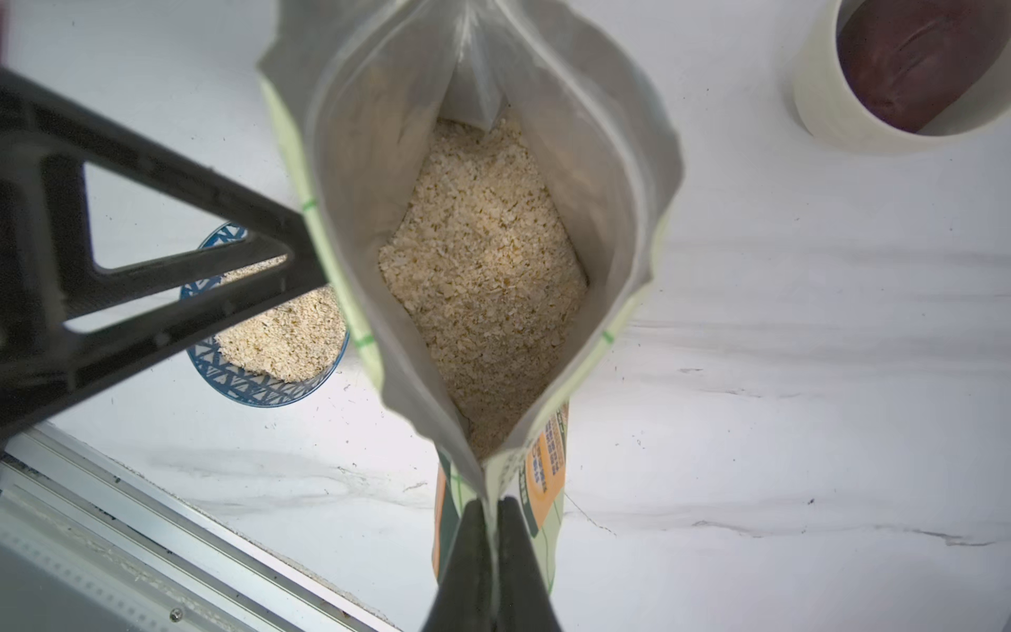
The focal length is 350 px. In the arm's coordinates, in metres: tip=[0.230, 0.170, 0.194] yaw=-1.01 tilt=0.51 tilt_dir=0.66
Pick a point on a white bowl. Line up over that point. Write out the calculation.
White bowl: at (820, 104)
Where the gripper would land: (506, 398)
Gap right in the picture ≈ 0.204 m
Gap up in the picture ≈ 0.188 m
Picture right, in the arm's axes = (cos(yaw), sin(yaw)) = (cos(-1.01), sin(-1.01)) = (0.532, -0.847)
Picture up, in the arm's axes = (-sin(yaw), cos(yaw)) = (0.847, 0.532)
Move = gap right * picture right + gap up * picture up = 0.204 * (0.532, -0.847) + 0.188 * (0.847, 0.532) = (0.268, -0.073) m
Target = tip + move = (0.230, 0.170) + (0.268, -0.073) = (0.498, 0.097) m
Length of the move = sqrt(0.268^2 + (-0.073)^2) = 0.278 m
Lined up to begin with (within 0.02 m)? 0.278 >= 0.02, so no
